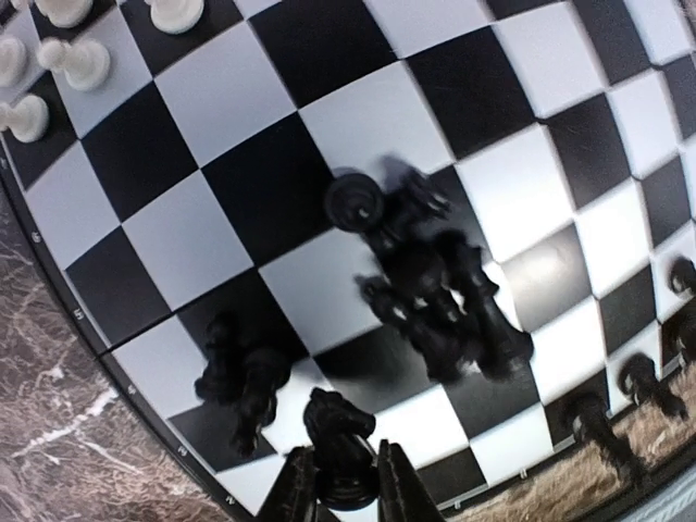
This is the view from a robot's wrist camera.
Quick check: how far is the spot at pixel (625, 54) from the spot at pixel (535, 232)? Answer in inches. approximately 2.9 in
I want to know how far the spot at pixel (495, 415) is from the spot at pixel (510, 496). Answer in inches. approximately 3.3 in
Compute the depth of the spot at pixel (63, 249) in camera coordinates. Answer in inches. approximately 4.0 in
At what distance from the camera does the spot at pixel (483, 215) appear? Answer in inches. approximately 4.0 in
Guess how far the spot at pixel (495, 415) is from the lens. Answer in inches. approximately 4.7 in
